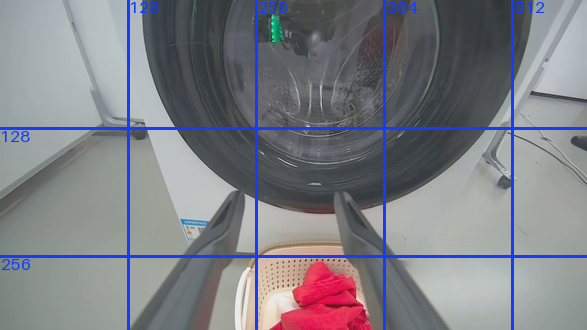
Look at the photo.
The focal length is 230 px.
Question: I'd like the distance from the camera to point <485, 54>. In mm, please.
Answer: 266

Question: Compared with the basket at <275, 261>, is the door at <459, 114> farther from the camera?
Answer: No

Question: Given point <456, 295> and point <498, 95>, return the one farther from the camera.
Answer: point <456, 295>

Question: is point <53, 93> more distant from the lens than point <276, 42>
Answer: Yes

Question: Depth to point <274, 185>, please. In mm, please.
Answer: 406

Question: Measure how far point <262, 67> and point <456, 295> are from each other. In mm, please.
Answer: 657

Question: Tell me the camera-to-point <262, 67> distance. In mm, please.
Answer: 347

